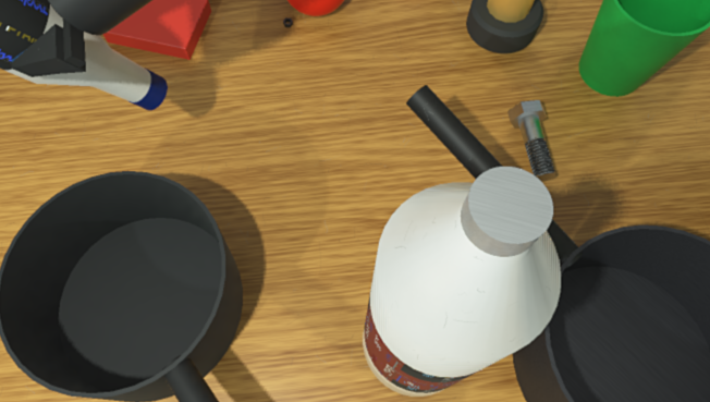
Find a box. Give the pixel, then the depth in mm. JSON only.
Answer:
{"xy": [164, 25], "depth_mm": 597}

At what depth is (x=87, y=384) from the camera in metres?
0.470

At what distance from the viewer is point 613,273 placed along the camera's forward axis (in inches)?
20.46

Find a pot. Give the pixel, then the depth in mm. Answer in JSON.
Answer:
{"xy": [123, 295], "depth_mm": 503}

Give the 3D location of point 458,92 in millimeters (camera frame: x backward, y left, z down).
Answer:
(-594, -107, -112)

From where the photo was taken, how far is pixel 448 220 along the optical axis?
0.783ft

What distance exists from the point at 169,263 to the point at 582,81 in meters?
0.448

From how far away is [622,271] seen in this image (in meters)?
0.521

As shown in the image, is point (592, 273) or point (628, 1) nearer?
point (592, 273)

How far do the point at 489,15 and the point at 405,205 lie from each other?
1.225 feet

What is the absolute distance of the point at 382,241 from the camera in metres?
0.283

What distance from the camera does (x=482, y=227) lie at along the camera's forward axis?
0.678ft

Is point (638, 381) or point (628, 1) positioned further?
point (628, 1)

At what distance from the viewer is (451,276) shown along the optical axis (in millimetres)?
239

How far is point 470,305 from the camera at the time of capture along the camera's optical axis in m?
0.244

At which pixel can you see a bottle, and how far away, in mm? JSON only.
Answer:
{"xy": [461, 280], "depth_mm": 238}

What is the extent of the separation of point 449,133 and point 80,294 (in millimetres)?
349

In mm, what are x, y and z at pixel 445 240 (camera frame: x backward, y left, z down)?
(-237, -37, 16)

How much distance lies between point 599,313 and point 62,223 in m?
0.459
